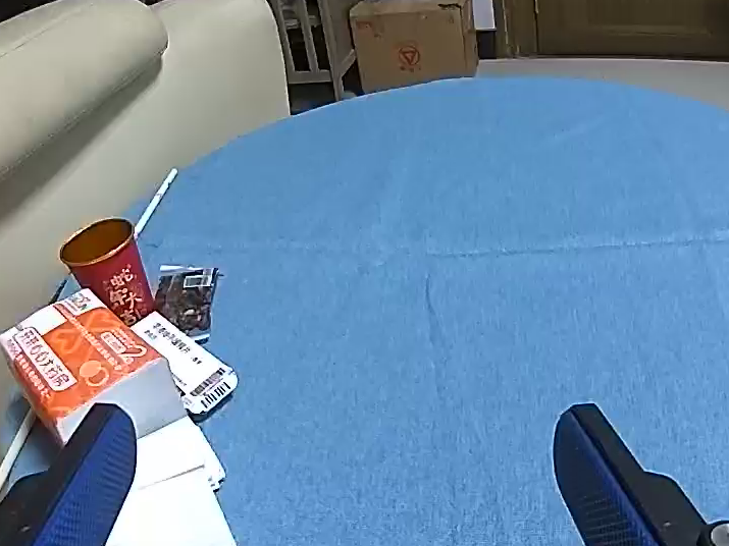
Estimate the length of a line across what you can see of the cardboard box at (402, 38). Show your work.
Actual span ≈ 46.9 cm
Opposite edges: (356, 46), (474, 26)
Span in pixels = √((474 − 356)² + (46 − 26)²) = 120 px
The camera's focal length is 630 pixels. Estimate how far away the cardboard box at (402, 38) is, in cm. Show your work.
Distance = focal length × actual span ÷ span in pixels = 630 × 46.9 ÷ 120 = 246.2 cm
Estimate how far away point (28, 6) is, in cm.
265.7
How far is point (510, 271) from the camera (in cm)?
50.8
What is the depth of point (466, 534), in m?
0.322
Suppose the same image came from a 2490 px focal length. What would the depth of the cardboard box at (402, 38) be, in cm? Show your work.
Distance = focal length × actual span ÷ span in pixels = 2490 × 46.9 ÷ 120 = 973.2 cm
